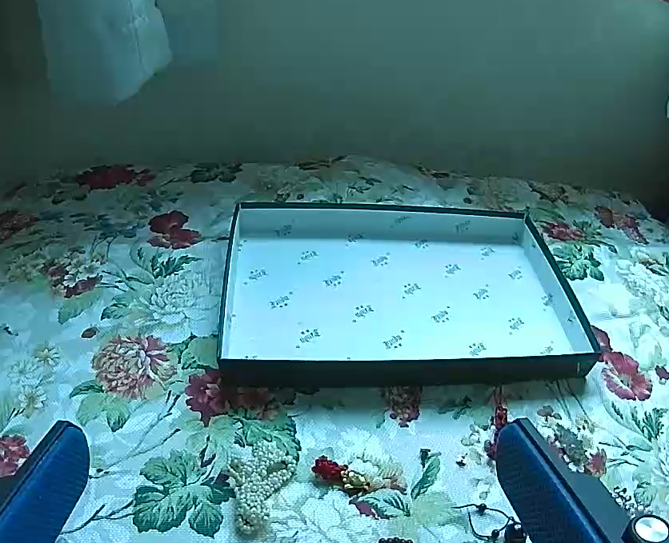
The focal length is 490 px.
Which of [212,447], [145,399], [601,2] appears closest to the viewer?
[212,447]

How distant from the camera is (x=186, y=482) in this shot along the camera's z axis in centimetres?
31.2

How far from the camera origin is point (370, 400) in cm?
38.4

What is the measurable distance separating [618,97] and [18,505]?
916 mm

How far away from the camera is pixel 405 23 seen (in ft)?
2.057

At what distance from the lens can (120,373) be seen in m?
0.375

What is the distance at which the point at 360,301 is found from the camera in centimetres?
46.5

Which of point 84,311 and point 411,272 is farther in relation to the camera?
point 411,272

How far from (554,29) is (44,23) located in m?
0.688

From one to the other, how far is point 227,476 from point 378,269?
0.264m

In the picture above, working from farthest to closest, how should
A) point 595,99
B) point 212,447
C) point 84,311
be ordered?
point 595,99, point 84,311, point 212,447

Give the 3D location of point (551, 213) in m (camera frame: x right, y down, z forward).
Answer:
(0.316, -0.085, 0.664)

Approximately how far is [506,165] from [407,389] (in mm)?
522

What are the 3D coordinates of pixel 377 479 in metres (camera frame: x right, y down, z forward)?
(0.033, 0.148, 0.330)

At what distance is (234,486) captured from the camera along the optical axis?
315 millimetres

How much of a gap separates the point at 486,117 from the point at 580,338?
1.388 feet

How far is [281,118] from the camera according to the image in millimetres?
691

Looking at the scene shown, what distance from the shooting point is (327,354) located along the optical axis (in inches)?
16.26

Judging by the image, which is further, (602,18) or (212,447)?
(602,18)

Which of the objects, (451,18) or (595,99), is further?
(595,99)

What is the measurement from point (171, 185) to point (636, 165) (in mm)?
815

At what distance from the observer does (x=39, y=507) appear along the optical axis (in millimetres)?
82

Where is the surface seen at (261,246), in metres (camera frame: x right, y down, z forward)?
(-0.077, -0.026, 0.514)
